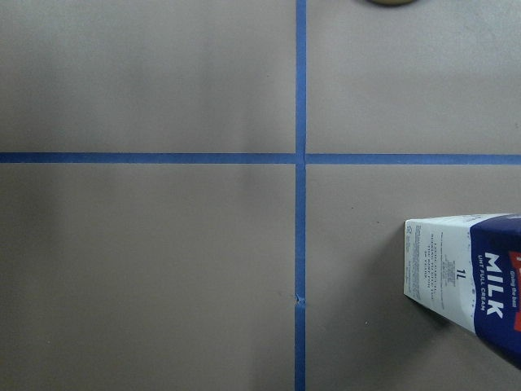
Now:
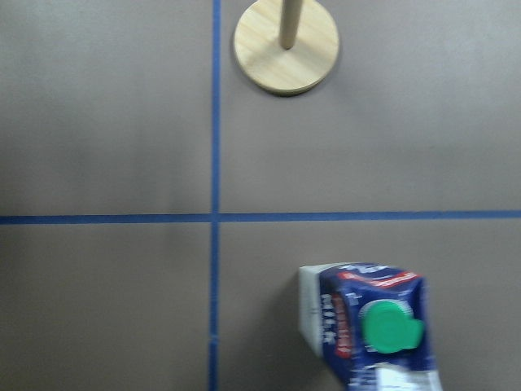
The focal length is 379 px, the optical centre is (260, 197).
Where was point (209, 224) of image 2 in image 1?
[294, 166]
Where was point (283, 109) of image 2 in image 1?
[386, 22]
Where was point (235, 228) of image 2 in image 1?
[326, 171]
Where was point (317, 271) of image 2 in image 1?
[461, 224]
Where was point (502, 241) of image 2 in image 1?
out of view
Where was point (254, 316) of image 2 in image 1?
[348, 277]
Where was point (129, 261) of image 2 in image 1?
[198, 209]
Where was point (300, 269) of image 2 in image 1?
[409, 222]
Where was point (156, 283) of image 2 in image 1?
[231, 236]
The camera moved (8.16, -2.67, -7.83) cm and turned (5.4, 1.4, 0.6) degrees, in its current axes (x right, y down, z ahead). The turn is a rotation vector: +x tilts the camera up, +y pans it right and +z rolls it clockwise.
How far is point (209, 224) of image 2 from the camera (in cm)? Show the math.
In image 1: (294, 166)
Lens distortion: small
Without the rotation = (294, 166) rotated by (-5.4, -1.4, -0.6) degrees = (284, 202)
Shift in x = 284 − 209 = 75 px
Pixels from centre = 284 − 260 = 24 px
Depth = (focal length × move right − pixels from centre × move ahead) ÷ shift = (379 × 8.16 − 24 × (-7.83)) ÷ 75 = (3092.64 − (-187.92)) ÷ 75 = 3280.56 ÷ 75 = 43.7 cm
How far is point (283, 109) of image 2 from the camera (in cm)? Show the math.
In image 1: (386, 22)
Lens distortion: small
Without the rotation = (386, 22) rotated by (-5.4, -1.4, -0.6) degrees = (370, 64)
Shift in x = 370 − 283 = 87 px
Pixels from centre = 370 − 260 = 110 px
Depth = (focal length × move right − pixels from centre × move ahead) ÷ shift = (379 × 8.16 − 110 × (-7.83)) ÷ 87 = (3092.64 − (-861.3)) ÷ 87 = 3953.94 ÷ 87 = 45.4 cm
